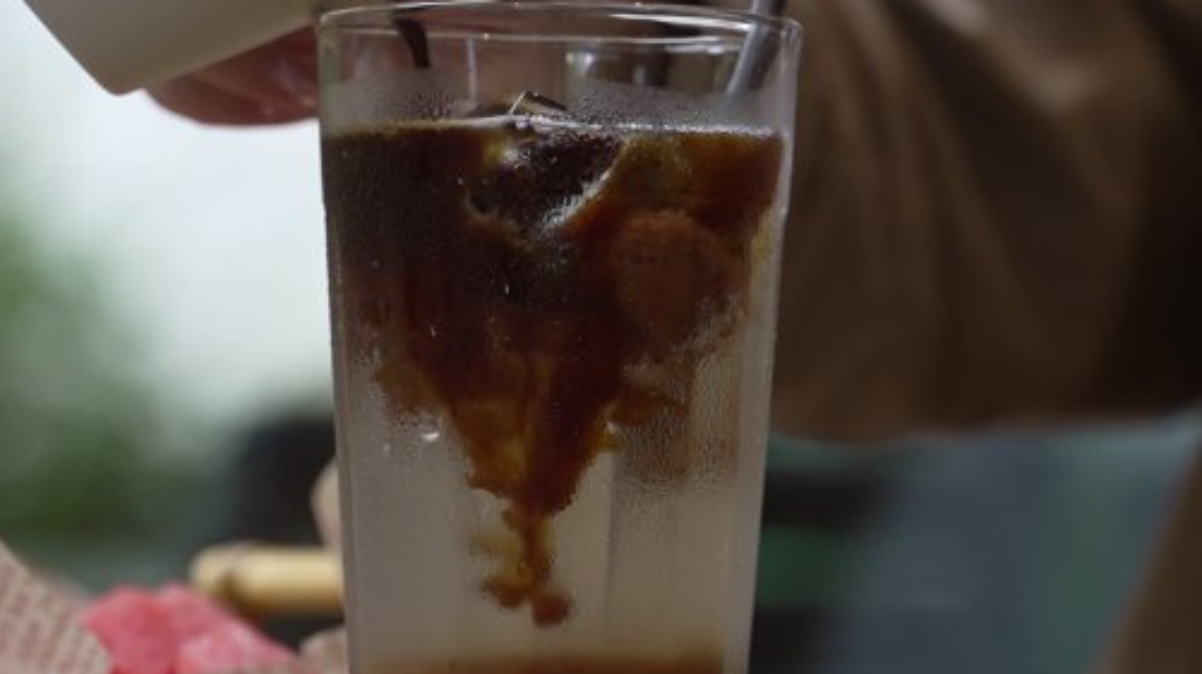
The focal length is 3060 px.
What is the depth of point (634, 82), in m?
0.505
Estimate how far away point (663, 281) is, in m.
0.497
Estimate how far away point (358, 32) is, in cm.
51.3
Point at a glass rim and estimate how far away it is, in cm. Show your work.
Pixel: (562, 13)
Edges: (322, 17), (802, 27)
Apparent size = √((802 - 322)² + (27 - 17)²) = 480 px
Actual size ≈ 8.0 cm
Depth = focal length · actual size / apparent size = 3060 · 8.0 / 480 = 51.0 cm
